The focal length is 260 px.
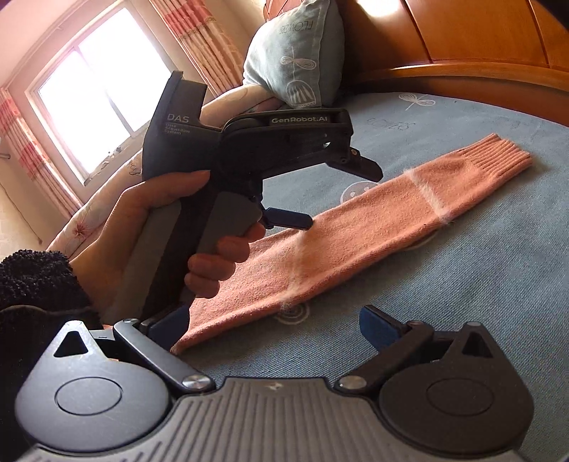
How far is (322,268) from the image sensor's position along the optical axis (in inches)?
8.63

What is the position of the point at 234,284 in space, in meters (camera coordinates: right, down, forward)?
(-0.042, 0.042, 0.273)

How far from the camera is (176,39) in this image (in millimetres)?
1599

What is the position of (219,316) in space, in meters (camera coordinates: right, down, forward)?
(-0.050, 0.065, 0.228)

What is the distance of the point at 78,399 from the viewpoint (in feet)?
0.127

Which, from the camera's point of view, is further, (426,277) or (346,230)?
(346,230)

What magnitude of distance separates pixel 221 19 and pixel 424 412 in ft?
8.424

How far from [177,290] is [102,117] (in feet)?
9.051

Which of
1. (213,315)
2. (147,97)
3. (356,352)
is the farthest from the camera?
(147,97)

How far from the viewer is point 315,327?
183 millimetres

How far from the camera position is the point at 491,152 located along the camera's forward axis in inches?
7.36

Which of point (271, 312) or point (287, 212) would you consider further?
point (287, 212)

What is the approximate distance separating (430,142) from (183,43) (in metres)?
2.260

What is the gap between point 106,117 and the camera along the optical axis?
198.7 centimetres

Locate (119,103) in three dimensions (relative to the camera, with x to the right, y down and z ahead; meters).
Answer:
(-1.495, -1.346, 1.954)

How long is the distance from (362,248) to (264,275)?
99 millimetres

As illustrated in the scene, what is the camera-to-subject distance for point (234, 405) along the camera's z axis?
1.88 inches

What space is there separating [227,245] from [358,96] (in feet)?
2.242

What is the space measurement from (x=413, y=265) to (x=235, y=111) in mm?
780

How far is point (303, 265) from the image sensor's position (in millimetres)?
236

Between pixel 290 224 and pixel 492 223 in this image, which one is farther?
pixel 290 224

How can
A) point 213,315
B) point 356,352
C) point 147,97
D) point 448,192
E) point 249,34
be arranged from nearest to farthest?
point 356,352
point 448,192
point 213,315
point 249,34
point 147,97

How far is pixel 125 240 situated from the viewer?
146 millimetres
